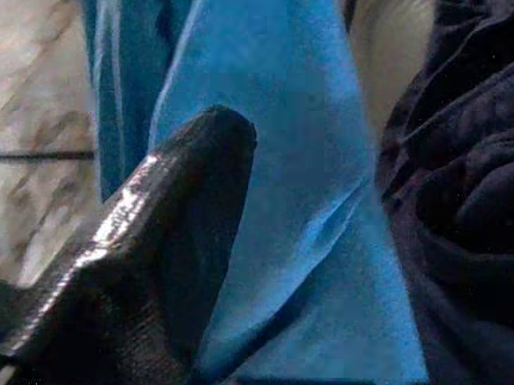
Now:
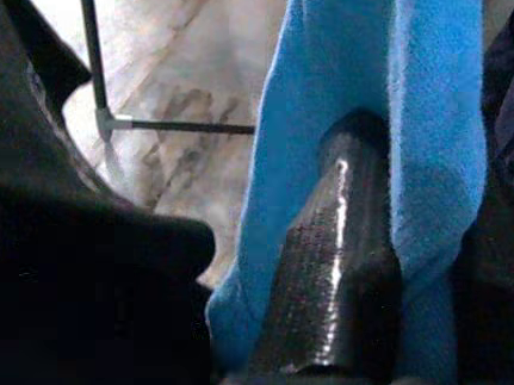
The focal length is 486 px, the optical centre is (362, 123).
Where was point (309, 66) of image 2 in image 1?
moved
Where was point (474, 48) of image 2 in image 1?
moved
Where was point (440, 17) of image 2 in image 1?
moved
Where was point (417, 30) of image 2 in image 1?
moved
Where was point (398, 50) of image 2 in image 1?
moved
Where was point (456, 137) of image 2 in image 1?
moved
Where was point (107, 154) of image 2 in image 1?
out of view
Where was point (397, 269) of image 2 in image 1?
on the gripper
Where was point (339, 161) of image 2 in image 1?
moved
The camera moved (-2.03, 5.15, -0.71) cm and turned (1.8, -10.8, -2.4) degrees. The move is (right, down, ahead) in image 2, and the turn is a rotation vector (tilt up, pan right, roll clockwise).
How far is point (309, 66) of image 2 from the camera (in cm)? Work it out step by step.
Match in image 1: it moved, so can't triangulate
Depth by eye ≈ 9.7 cm
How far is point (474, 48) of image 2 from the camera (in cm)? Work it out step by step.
Match in image 1: it moved, so can't triangulate
Depth by eye ≈ 6.1 cm
